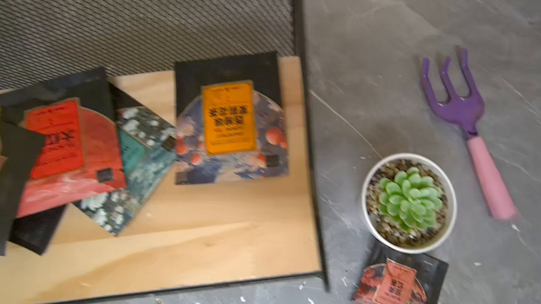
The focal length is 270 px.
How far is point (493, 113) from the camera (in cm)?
37.6
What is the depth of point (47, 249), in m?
0.187
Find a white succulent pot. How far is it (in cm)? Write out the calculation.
Pixel: (447, 228)
Edge pixels: (360, 203), (456, 203)
Size in the image = 456 − 360 = 96 px
True size ≈ 9.3 cm
Depth = focal length × true size ÷ size in the image = 270 × 9.3 ÷ 96 = 26.2 cm
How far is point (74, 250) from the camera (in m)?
0.187
